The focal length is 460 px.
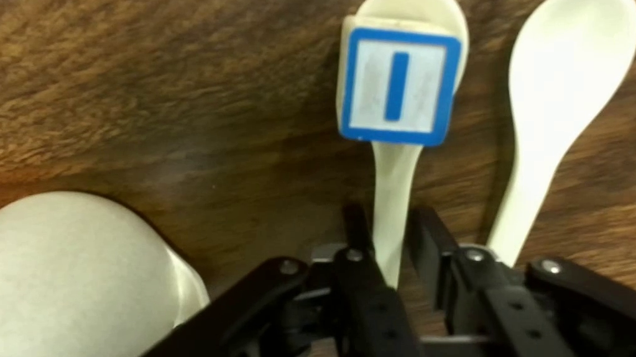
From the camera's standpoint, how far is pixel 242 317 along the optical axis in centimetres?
10.0

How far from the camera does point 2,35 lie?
151 millimetres

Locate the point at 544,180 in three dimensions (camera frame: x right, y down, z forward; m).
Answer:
(0.078, 0.001, 0.158)

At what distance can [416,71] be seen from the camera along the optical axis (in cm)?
11.7

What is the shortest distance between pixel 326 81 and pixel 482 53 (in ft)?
0.169

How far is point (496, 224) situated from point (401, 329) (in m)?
0.093

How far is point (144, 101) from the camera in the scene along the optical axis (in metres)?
0.159

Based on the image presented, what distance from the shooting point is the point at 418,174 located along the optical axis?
0.167 meters

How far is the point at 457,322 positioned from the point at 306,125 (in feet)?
0.262

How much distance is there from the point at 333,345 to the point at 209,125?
0.109 metres

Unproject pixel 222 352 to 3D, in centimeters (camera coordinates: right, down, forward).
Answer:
(-1.9, 3.5, 9.0)

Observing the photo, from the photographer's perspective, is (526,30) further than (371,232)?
No

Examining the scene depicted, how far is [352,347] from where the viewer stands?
0.313 ft

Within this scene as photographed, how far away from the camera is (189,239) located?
0.590 feet

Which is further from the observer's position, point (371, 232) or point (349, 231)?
point (371, 232)

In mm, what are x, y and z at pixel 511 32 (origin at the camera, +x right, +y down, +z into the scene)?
(62, -47, 148)

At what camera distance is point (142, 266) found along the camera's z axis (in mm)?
155

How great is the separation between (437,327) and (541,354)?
11.6 centimetres

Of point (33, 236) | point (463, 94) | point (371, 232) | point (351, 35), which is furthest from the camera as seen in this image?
point (371, 232)

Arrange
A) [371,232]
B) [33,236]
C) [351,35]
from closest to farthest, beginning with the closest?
1. [351,35]
2. [33,236]
3. [371,232]

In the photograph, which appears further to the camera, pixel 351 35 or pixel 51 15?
pixel 51 15

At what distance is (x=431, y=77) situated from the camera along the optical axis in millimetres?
118

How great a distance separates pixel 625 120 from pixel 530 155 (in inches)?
1.40
